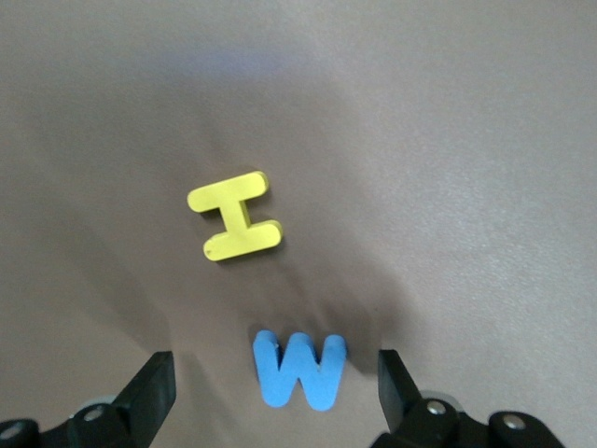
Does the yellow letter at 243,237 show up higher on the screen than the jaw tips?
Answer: yes
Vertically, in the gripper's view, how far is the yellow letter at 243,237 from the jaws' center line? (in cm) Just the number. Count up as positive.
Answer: 5.7
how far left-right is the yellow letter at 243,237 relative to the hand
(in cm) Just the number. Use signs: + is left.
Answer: 1.2
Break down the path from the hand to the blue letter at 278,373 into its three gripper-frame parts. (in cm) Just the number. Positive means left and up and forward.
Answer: [-0.1, -0.2, -1.2]
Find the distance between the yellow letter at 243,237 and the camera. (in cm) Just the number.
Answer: 14.2
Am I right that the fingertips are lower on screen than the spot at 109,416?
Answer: no
